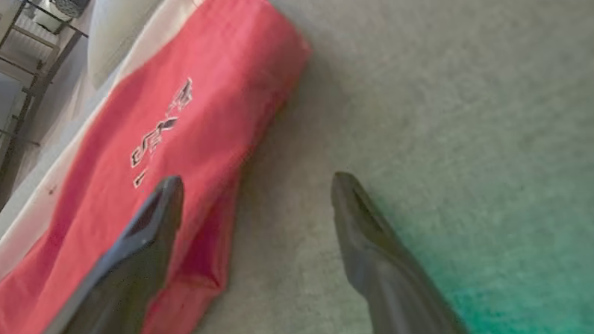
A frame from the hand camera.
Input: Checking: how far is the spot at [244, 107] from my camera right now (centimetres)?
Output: That's 11.7 cm.
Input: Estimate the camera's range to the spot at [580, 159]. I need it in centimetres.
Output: That's 8.1 cm.
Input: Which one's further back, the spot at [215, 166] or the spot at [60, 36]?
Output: The spot at [60, 36], I'd say.
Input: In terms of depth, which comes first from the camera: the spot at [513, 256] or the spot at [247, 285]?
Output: The spot at [513, 256] is nearer.
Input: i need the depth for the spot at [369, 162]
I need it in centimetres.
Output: The depth is 11.0 cm.
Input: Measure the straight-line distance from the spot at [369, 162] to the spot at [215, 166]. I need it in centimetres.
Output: My estimate is 4.9 cm.
